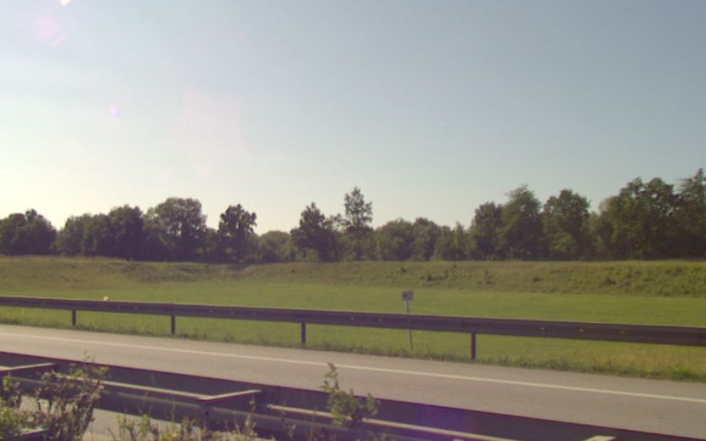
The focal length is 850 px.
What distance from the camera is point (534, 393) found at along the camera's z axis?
11172mm

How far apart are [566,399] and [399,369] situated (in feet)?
12.3

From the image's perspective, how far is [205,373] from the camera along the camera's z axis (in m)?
12.5

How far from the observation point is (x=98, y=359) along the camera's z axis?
46.7 feet

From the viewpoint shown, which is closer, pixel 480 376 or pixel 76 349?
pixel 480 376

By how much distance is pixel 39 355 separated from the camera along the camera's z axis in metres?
14.8

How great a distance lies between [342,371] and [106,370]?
370 centimetres

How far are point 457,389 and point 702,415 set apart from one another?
2.91 m

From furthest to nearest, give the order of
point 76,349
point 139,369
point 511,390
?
point 76,349 → point 139,369 → point 511,390

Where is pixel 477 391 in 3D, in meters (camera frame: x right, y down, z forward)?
(1.58, 2.17, 11.40)

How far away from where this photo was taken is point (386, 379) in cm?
1244

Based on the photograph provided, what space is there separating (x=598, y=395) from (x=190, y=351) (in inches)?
337

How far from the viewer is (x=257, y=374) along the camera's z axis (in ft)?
41.2

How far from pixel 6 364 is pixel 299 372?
15.3 feet

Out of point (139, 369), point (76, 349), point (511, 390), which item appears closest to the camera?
point (511, 390)

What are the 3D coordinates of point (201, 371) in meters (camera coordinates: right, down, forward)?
(-2.30, 2.21, 12.55)

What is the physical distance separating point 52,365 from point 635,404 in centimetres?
839

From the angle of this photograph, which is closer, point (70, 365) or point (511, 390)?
point (511, 390)

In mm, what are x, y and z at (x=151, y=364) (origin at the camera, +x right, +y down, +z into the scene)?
(-3360, 2329, 13731)

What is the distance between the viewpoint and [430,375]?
525 inches

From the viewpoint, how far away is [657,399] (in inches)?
441

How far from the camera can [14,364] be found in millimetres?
12975
